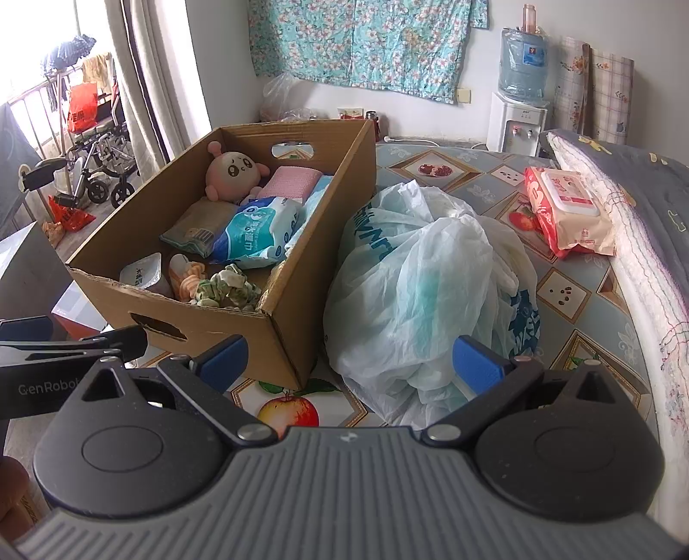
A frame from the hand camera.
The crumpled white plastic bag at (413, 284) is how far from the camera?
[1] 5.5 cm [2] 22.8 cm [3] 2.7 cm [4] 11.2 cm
[2] 22.8 cm
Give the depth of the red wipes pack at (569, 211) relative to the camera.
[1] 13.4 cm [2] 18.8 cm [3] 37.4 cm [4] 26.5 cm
[3] 37.4 cm
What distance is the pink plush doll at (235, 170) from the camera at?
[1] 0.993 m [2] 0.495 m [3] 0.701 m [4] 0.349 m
[2] 0.495 m
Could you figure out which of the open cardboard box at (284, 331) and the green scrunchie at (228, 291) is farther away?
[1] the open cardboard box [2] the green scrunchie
[2] the green scrunchie
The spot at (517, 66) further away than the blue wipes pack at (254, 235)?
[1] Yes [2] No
[1] Yes
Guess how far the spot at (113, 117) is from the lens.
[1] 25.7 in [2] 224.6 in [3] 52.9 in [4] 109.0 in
[3] 52.9 in
